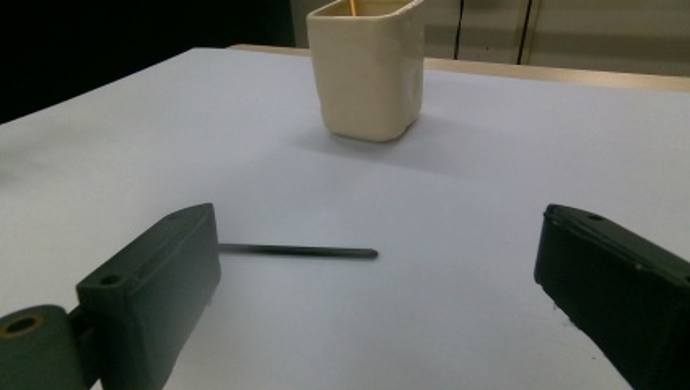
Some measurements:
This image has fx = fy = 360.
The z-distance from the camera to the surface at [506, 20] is 1.329 m.
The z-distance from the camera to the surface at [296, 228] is 0.254 m.
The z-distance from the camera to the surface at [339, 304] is 0.201 m.
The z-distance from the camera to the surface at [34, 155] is 0.392 m.
